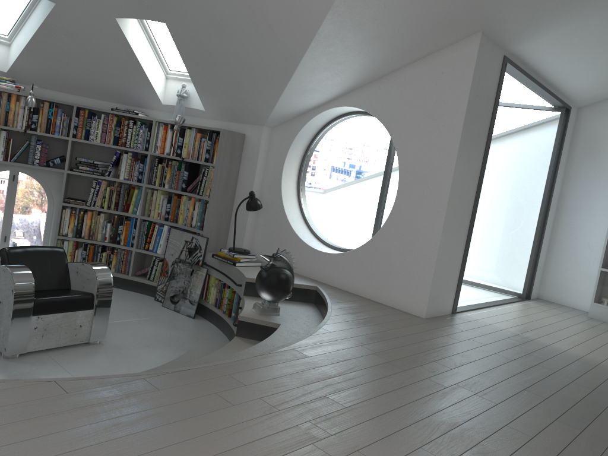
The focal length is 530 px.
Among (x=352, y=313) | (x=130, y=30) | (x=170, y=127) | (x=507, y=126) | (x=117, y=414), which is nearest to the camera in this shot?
(x=117, y=414)

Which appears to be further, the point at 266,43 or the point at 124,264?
the point at 124,264

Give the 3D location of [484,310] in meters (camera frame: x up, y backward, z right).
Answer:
(-1.00, -5.33, 1.83)

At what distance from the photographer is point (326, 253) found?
5268 millimetres

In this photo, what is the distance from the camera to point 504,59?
4741 mm

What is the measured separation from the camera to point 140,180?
6.22 m

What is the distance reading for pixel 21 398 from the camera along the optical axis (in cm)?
201

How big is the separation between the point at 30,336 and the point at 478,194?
3.93 meters

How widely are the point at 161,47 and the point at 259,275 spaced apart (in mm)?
16583

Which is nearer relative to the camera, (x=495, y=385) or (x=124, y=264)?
(x=495, y=385)

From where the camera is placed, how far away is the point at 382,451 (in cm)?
211

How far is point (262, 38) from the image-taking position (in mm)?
4457

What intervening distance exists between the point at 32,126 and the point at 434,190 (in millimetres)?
4436

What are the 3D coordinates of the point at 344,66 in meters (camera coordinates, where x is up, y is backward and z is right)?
(1.29, -4.64, 0.35)

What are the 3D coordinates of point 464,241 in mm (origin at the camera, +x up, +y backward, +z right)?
(-273, -4838, 1476)

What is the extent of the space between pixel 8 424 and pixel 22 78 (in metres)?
5.18

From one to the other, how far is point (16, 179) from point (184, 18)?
306 cm

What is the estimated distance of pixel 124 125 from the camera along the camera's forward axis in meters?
6.15

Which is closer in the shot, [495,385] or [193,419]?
[193,419]

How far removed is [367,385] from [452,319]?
6.96ft

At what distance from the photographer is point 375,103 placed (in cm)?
499

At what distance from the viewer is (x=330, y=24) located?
3935mm

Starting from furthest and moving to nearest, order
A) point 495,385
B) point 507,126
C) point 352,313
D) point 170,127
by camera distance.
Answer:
point 507,126 → point 170,127 → point 352,313 → point 495,385
